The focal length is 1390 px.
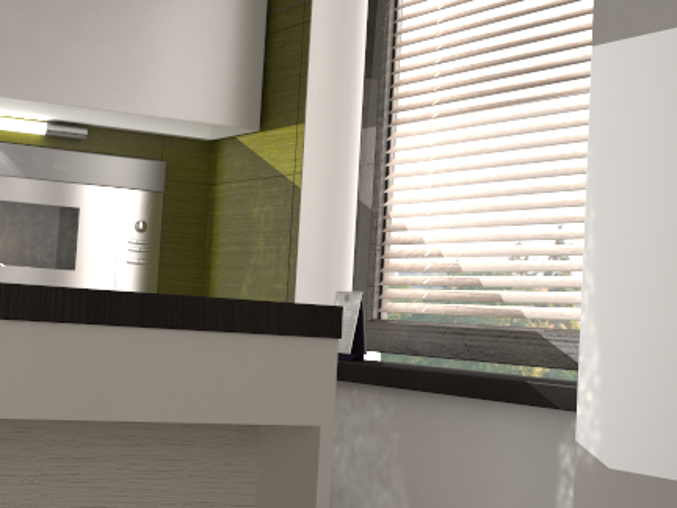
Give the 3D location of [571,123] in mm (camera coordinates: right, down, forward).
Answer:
(510, -289, 3088)

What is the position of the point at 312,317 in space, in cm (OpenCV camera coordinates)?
(-4, 10, 225)

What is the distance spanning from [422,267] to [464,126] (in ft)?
1.25

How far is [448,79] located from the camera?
39.4 feet

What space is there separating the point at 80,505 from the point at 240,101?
71.2 inches

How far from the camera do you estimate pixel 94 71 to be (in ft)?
11.9

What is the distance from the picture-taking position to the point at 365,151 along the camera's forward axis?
12.2 ft

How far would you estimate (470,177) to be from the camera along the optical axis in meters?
3.40

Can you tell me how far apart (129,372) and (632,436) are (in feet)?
2.93

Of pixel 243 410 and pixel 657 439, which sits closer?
pixel 243 410

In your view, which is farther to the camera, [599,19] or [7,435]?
[599,19]

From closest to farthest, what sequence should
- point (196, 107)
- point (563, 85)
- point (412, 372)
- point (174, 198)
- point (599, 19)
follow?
1. point (599, 19)
2. point (412, 372)
3. point (196, 107)
4. point (174, 198)
5. point (563, 85)

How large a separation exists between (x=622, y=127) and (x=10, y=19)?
1730 millimetres

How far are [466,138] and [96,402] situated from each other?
1589mm

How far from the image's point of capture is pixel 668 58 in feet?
7.93

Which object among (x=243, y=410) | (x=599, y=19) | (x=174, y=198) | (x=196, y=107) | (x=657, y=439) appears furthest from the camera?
(x=174, y=198)

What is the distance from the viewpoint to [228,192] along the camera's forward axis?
4.07m

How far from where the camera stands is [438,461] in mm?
3094

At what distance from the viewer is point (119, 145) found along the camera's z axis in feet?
13.2

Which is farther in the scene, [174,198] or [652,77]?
[174,198]

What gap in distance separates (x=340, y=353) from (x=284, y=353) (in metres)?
1.23

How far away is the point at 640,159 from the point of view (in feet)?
8.07

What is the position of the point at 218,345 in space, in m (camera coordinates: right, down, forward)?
(-0.19, 0.14, 2.17)
